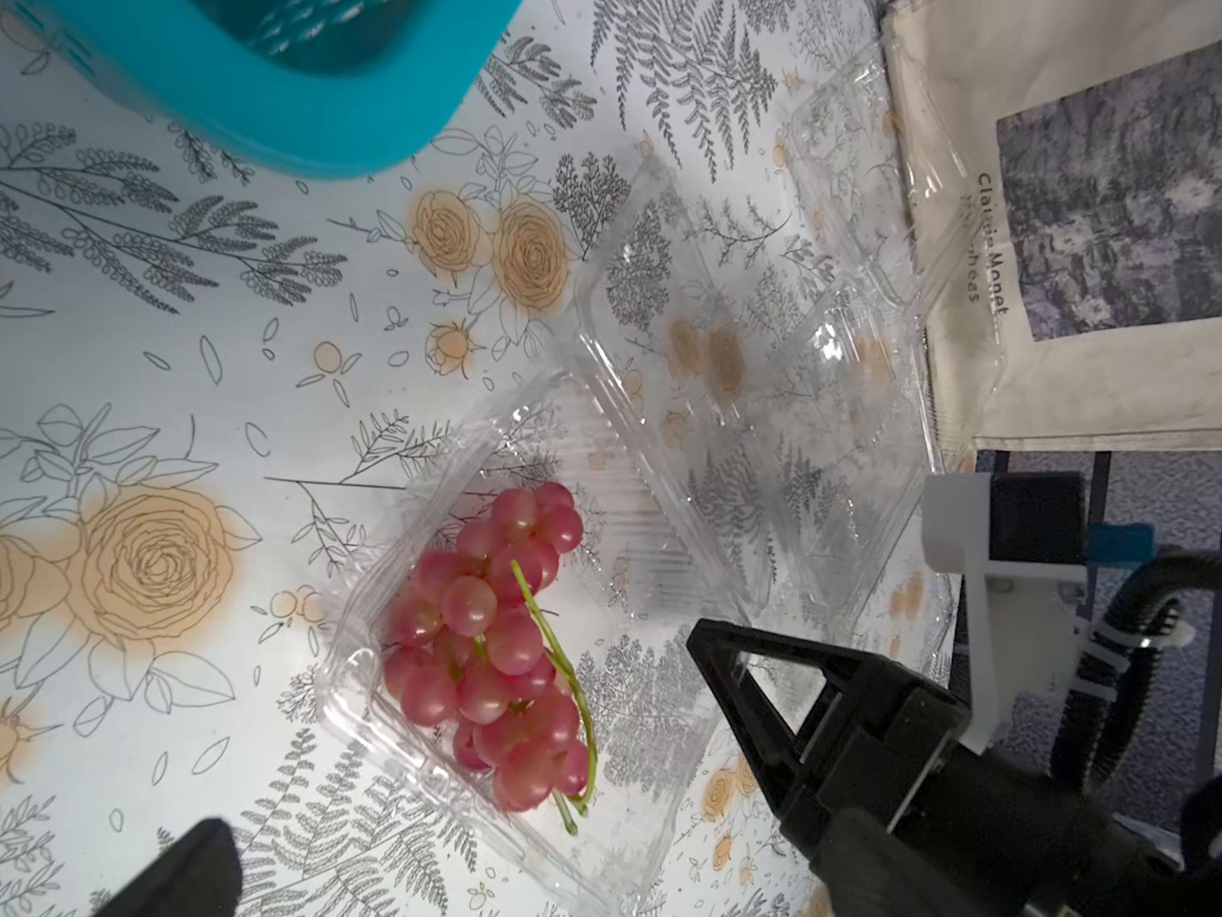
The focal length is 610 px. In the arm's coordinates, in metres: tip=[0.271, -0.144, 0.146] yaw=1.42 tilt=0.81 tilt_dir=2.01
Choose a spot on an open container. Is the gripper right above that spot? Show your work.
Open container: at (594, 859)
Spot straight below the gripper: (255, 653)
Gap right in the image ≈ 0.158 m
Gap up in the image ≈ -0.130 m
Image right, in the arm's axes = (cos(yaw), sin(yaw)) = (cos(1.42), sin(1.42)) = (0.150, 0.989)
Image up, in the arm's axes = (-sin(yaw), cos(yaw)) = (-0.989, 0.150)
Move = gap right × image right + gap up × image up = 0.158 × (0.150, 0.989) + (-0.130) × (-0.989, 0.150) = (0.152, 0.137) m
New position = tip + move = (0.271, -0.144) + (0.152, 0.137) = (0.423, -0.007) m
Distance to move = √(0.152² + 0.137²) = 0.205 m
Lined up (within 0.02 m)? 0.205 ≥ 0.02, so no
